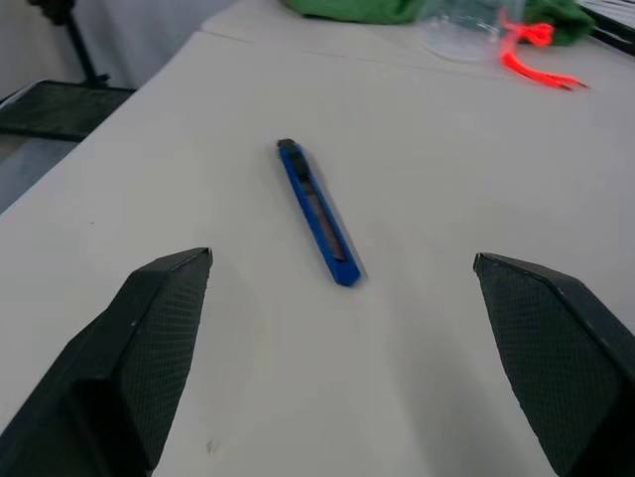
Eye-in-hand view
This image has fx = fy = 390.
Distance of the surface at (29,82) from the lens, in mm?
It's roughly 793mm from the lens.
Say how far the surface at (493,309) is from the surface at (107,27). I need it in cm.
About 109.3cm, straight-line.
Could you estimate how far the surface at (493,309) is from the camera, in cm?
Close to 9.6cm.
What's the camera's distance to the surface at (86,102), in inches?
30.9in or so.
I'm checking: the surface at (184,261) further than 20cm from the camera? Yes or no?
no
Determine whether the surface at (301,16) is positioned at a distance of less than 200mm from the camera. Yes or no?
no
